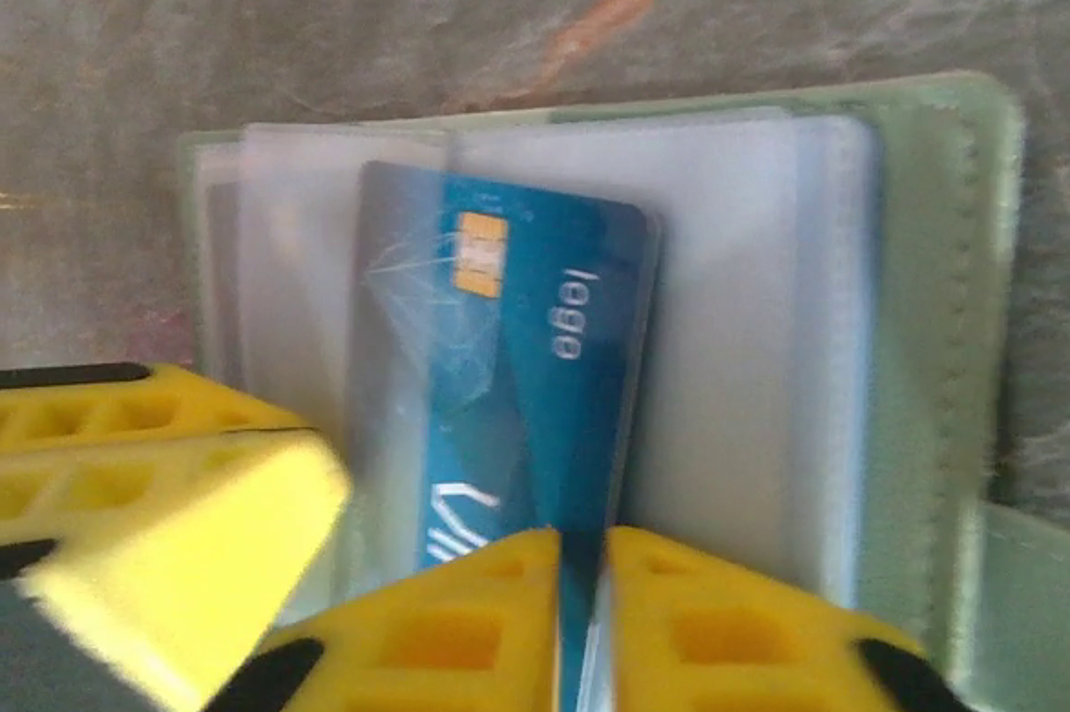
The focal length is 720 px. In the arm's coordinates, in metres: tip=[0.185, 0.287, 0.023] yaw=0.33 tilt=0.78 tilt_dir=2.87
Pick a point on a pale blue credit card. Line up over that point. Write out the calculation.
Pale blue credit card: pixel (501, 296)
Where the gripper would land: (630, 543)
Gap right in the picture ~ -0.013 m
Gap up in the picture ~ 0.035 m
Picture right, in the arm's axes = (cos(yaw), sin(yaw)) = (cos(0.33), sin(0.33)) = (0.946, 0.324)
Picture up, in the arm's axes = (-sin(yaw), cos(yaw)) = (-0.324, 0.946)
Move = gap right * picture right + gap up * picture up = -0.013 * (0.946, 0.324) + 0.035 * (-0.324, 0.946) = (-0.024, 0.029) m
New position = tip + move = (0.185, 0.287) + (-0.024, 0.029) = (0.161, 0.316) m
Distance to move = sqrt((-0.024)**2 + 0.029**2) = 0.038 m
Lined up before the move (within 0.02 m)? 0.038 >= 0.02, so no
